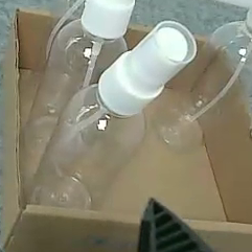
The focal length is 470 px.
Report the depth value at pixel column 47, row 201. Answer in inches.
It's about 11.4 inches away.
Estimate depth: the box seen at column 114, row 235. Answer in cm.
It's about 27.6 centimeters away.
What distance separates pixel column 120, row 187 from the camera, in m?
0.353 meters, roughly.
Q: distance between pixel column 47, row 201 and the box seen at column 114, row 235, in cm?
Best guess: 4.7 centimeters.
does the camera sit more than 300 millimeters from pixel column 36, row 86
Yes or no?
yes
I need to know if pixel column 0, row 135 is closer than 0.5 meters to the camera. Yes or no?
yes
